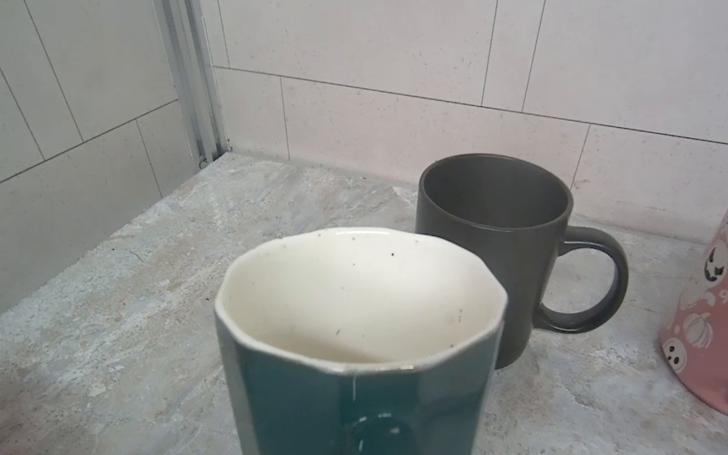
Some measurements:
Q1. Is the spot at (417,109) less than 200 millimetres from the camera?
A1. no

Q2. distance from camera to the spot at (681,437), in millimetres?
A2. 207 millimetres

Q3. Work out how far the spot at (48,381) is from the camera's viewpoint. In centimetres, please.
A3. 25.2 centimetres

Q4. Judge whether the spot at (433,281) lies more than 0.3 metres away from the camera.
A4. no

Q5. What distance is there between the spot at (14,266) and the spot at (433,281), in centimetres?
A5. 35.2 centimetres

